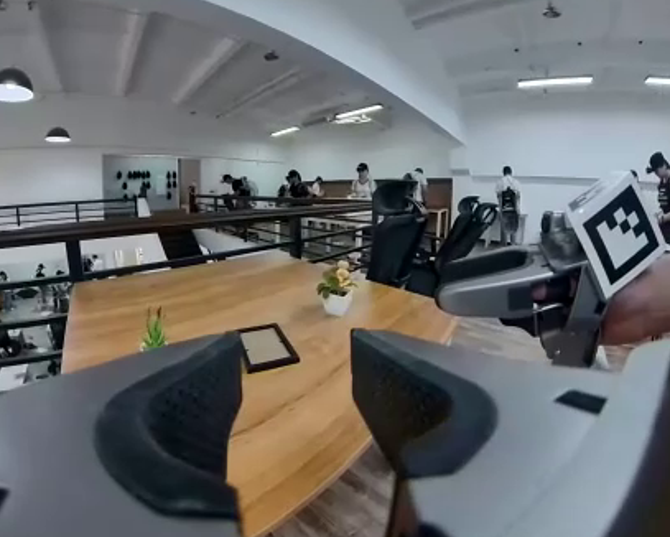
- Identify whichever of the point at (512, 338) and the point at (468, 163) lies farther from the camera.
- the point at (468, 163)
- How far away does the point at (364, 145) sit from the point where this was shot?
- around 17.4 feet
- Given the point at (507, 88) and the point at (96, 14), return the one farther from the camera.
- the point at (507, 88)
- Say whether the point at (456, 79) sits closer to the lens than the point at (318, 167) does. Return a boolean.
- true
